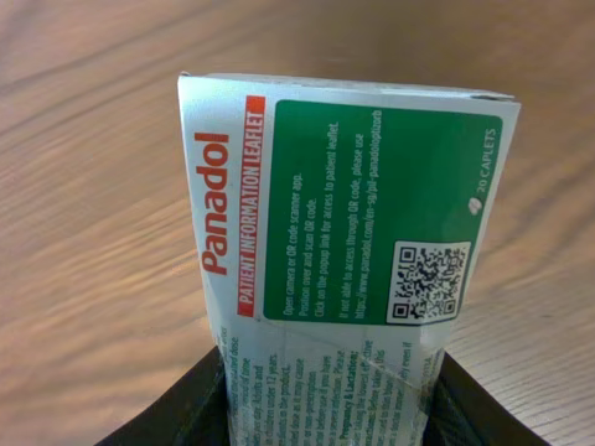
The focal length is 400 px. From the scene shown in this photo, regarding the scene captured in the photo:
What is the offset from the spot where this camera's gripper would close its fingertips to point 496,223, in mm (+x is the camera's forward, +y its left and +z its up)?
(118, -102, 34)

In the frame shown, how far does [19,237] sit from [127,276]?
0.085m

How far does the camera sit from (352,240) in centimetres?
6.7

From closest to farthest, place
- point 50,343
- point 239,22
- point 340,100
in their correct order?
point 340,100, point 239,22, point 50,343

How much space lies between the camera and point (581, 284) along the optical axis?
204mm

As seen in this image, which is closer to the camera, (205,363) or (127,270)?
(205,363)

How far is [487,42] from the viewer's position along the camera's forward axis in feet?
0.676

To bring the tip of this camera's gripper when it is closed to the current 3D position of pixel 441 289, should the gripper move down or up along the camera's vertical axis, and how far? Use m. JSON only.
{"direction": "up", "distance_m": 0.023}

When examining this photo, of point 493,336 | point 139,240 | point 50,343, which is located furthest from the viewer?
point 50,343

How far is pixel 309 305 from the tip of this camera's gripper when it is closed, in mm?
32

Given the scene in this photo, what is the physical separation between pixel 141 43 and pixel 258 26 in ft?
0.247

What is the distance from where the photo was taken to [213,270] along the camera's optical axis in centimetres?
7.1

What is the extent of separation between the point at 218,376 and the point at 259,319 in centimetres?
1.5

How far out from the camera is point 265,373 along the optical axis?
0.075m

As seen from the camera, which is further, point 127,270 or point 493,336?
point 127,270

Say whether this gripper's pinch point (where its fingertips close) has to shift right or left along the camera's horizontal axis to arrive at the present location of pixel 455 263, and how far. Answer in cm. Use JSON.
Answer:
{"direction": "right", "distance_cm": 2.0}

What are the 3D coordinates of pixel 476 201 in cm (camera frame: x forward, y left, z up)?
(6.3, -2.9, 0.4)

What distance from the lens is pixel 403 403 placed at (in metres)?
0.074

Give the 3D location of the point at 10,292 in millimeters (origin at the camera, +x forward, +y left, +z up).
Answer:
(294, 199, -49)

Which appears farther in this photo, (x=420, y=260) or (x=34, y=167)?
(x=34, y=167)

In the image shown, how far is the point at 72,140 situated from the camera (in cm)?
27.2

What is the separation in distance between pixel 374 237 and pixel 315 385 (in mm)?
31

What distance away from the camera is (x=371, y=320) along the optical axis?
0.070 m

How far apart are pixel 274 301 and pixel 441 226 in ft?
0.103

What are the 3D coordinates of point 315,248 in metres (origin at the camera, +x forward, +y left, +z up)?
(0.068, -0.003, -0.004)

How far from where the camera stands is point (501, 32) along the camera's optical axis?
20.4cm

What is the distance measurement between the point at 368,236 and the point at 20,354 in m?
0.323
